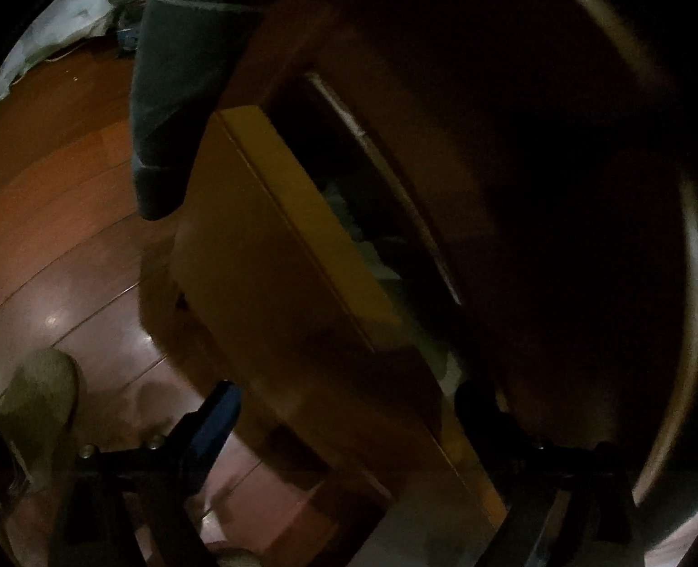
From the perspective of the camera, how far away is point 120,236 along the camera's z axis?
28.9 cm

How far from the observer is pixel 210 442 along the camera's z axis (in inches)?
2.95

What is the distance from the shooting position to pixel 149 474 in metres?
0.046

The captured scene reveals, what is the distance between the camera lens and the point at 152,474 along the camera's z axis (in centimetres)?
4.7

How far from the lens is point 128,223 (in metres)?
0.300

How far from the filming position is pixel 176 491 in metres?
0.048
